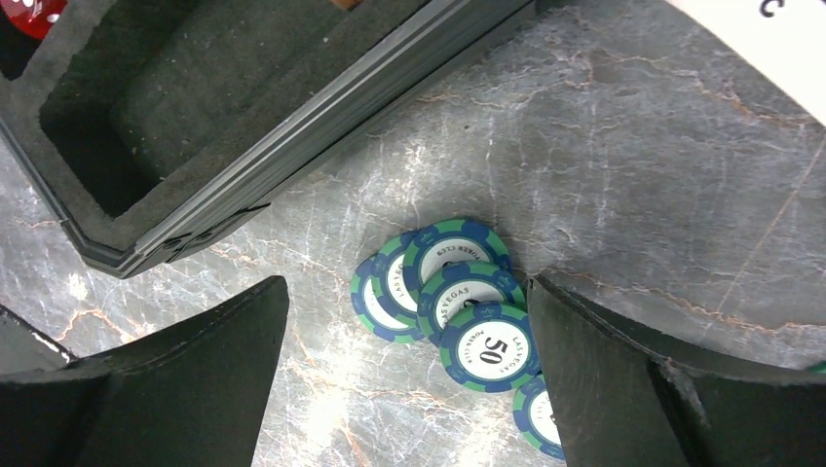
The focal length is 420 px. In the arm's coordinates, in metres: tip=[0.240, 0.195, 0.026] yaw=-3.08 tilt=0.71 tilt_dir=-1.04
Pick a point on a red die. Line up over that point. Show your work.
Red die: at (35, 24)
Where the gripper would land: (414, 274)
Offset right in the picture ≈ -0.108 m
Offset up in the picture ≈ 0.085 m
Picture right, in the arm's axes = (cos(yaw), sin(yaw)) = (cos(-3.08), sin(-3.08)) = (-0.998, -0.062)
Picture up, in the arm's axes = (-sin(yaw), cos(yaw)) = (0.062, -0.998)
Move = offset right × picture right + offset up × picture up = -0.108 × (-0.998, -0.062) + 0.085 × (0.062, -0.998) = (0.113, -0.078) m
New position = tip + move = (0.240, 0.195) + (0.113, -0.078) = (0.353, 0.117) m
Length of the move = √(0.113² + (-0.078)²) = 0.137 m
Lined up already (within 0.02 m)? 0.137 ≥ 0.02, so no
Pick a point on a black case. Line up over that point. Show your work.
Black case: at (87, 101)
Where the gripper would land: (414, 274)
Offset right in the picture ≈ -0.098 m
Offset up in the picture ≈ 0.062 m
Picture right, in the arm's axes = (cos(yaw), sin(yaw)) = (cos(-3.08), sin(-3.08)) = (-0.998, -0.062)
Picture up, in the arm's axes = (-sin(yaw), cos(yaw)) = (0.062, -0.998)
Move = offset right × picture right + offset up × picture up = -0.098 × (-0.998, -0.062) + 0.062 × (0.062, -0.998) = (0.102, -0.056) m
New position = tip + move = (0.240, 0.195) + (0.102, -0.056) = (0.342, 0.139) m
Length of the move = √(0.102² + (-0.056)²) = 0.116 m
Lined up already (within 0.02 m)? 0.116 ≥ 0.02, so no
